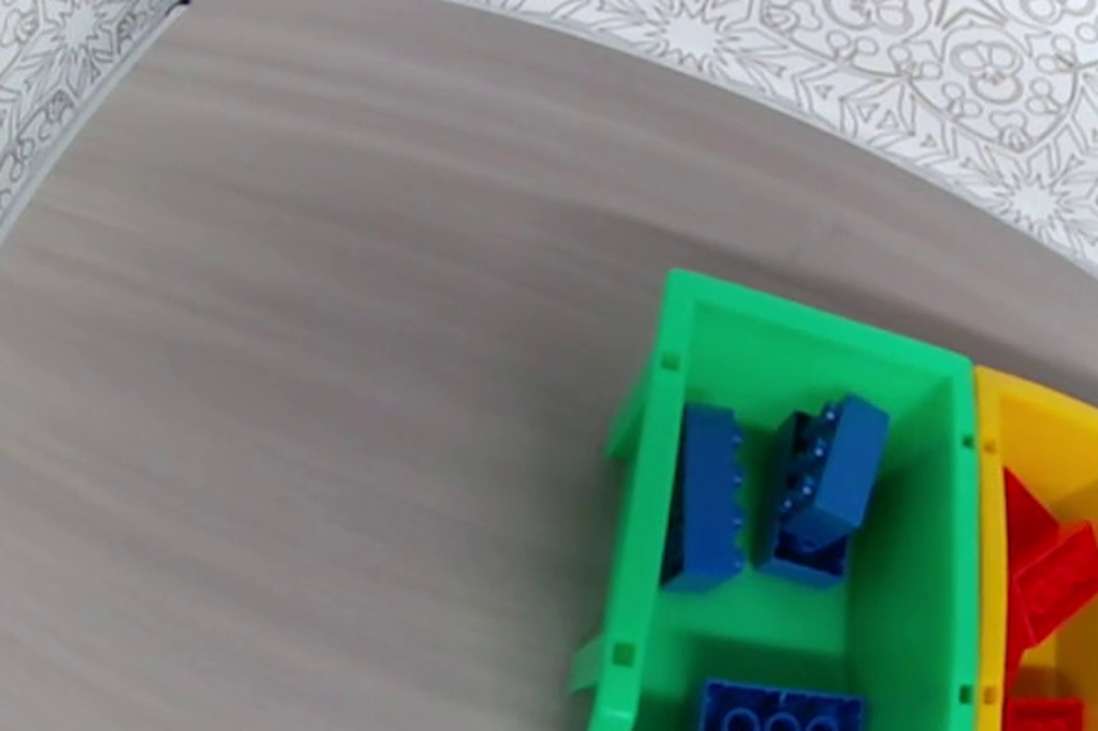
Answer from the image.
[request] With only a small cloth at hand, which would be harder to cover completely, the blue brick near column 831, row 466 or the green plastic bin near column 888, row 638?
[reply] the green plastic bin
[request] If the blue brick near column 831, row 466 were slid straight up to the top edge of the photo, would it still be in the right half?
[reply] yes
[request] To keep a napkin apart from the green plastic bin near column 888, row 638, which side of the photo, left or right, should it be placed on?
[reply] left
